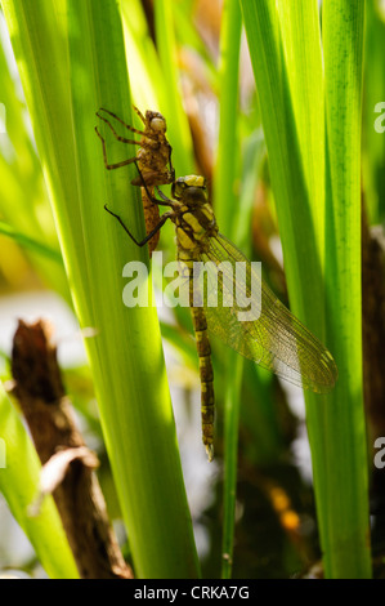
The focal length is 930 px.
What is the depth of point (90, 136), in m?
0.19
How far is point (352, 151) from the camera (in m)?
0.20
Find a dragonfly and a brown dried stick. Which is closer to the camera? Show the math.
Dragonfly: pixel (223, 311), depth ≈ 25.1 cm
Brown dried stick: pixel (63, 454), depth ≈ 21.0 cm
Compare the depths: 21.0 < 25.1
Closer to the camera: brown dried stick
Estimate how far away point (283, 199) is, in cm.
20.2
